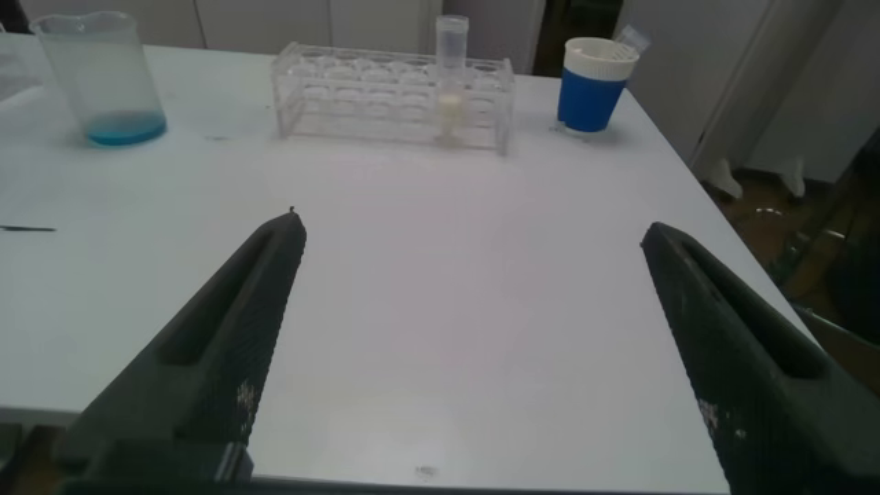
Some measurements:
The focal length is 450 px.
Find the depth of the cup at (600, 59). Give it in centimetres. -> 44.8 centimetres.
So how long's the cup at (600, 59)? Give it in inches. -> I'd guess 4.0 inches.
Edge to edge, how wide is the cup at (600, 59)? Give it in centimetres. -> Approximately 6.3 centimetres.
